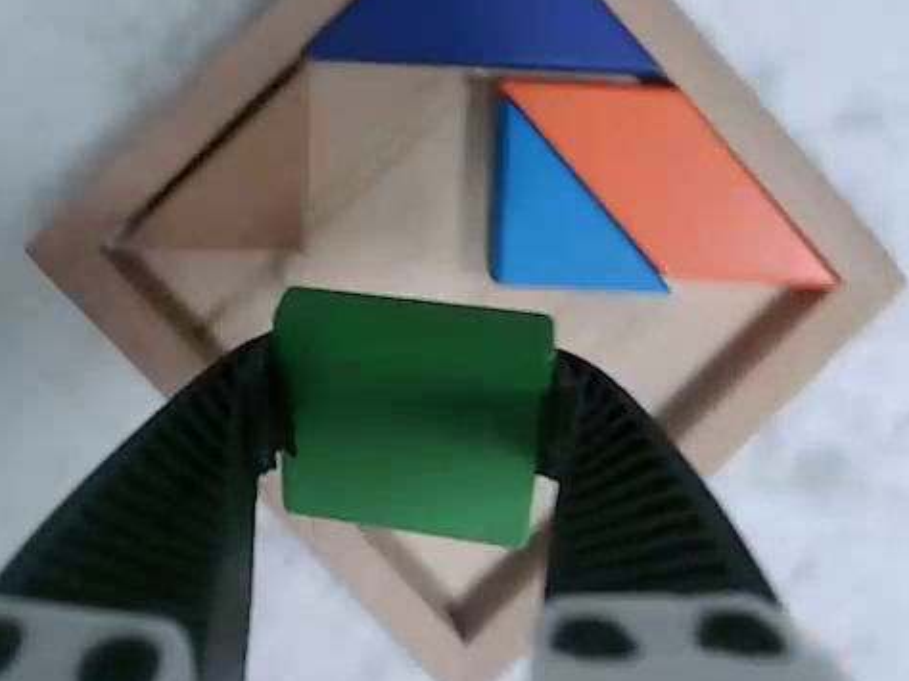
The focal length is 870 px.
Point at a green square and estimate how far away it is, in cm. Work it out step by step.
Position in the image: (411, 413)
Endpoints: (395, 527), (420, 303)
Apparent size = √((420 − 395)² + (527 − 303)²) = 225 px
Physical size ≈ 3.4 cm
Depth = focal length × physical size ÷ apparent size = 870 × 3.4 ÷ 225 = 13.1 cm
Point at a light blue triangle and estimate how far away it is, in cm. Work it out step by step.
Position in the image: (545, 221)
Endpoints: (491, 273), (589, 191)
Apparent size = √((589 − 491)² + (273 − 191)²) = 128 px
Physical size ≈ 2.6 cm
Depth = focal length × physical size ÷ apparent size = 870 × 2.6 ÷ 128 = 17.7 cm
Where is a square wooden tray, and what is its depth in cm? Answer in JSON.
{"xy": [106, 240], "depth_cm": 17.4}
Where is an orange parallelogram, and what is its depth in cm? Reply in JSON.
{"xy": [670, 181], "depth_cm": 17.7}
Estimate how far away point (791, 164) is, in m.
0.182
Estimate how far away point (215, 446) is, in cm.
10.3
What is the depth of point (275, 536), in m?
0.187
